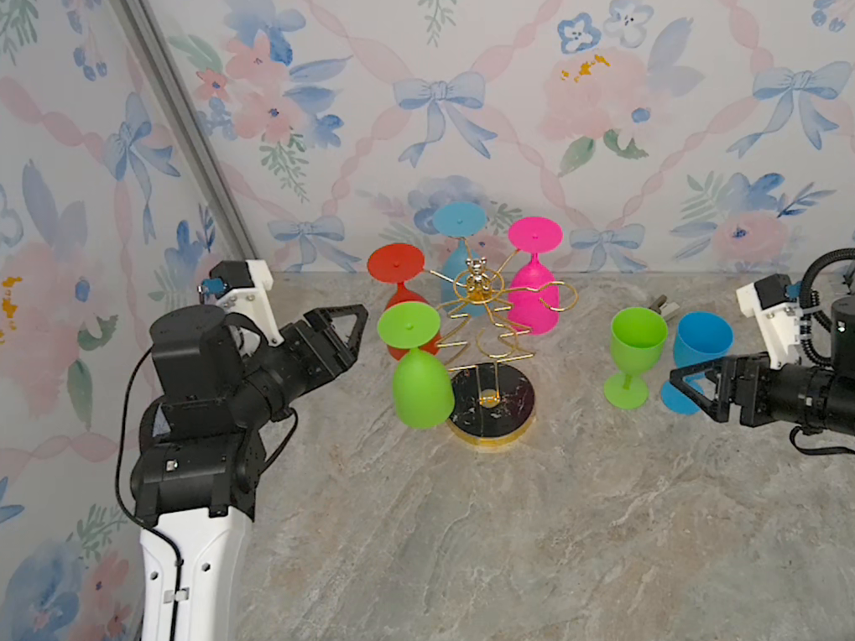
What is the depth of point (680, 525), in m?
0.920
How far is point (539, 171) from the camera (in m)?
1.089
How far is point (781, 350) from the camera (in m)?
0.616
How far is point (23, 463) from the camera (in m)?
0.672
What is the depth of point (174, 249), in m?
0.983
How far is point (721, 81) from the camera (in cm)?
96.9
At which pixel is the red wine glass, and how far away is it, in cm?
(398, 263), 82.7 cm
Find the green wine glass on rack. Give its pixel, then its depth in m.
(422, 389), 0.818 m
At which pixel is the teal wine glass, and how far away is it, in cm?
(459, 221), 88.1 cm
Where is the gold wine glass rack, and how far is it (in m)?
(492, 399), 1.024 m
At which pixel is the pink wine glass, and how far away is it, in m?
(535, 289), 0.807 m
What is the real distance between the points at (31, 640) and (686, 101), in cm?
111.5
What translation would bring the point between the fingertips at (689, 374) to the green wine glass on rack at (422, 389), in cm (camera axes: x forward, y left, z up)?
12.3, 31.5, -2.6
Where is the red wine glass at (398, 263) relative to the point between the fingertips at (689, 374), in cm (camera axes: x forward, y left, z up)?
13.2, 34.8, 13.9
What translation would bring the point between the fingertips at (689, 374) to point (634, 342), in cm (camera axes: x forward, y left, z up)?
24.0, 1.7, 3.5
